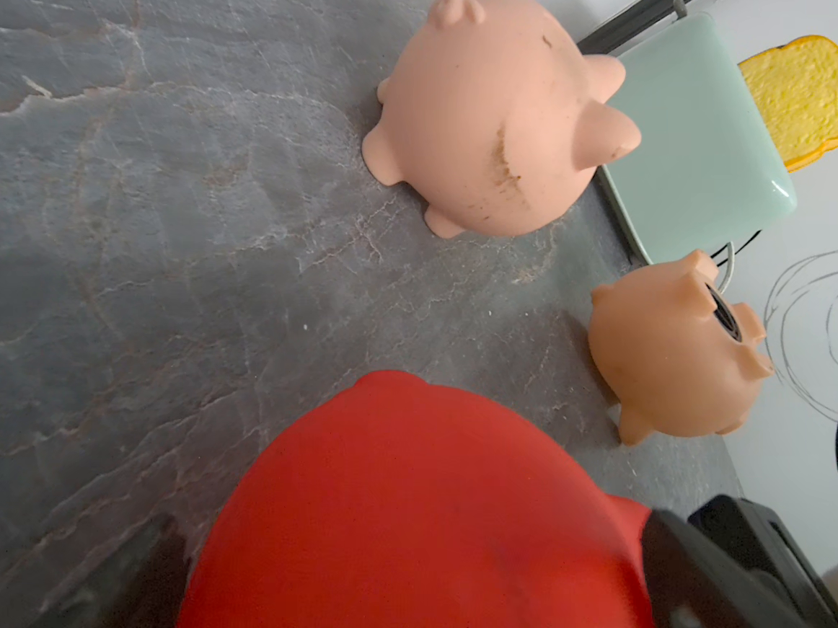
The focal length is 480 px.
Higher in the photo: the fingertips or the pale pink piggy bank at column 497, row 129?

The pale pink piggy bank at column 497, row 129.

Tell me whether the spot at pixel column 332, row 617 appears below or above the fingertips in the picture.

Below.

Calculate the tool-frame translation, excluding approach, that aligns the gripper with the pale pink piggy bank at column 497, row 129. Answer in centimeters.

3.8 centimeters to the right, 3.6 centimeters up.

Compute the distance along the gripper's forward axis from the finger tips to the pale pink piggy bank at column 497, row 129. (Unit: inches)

5.7 inches.

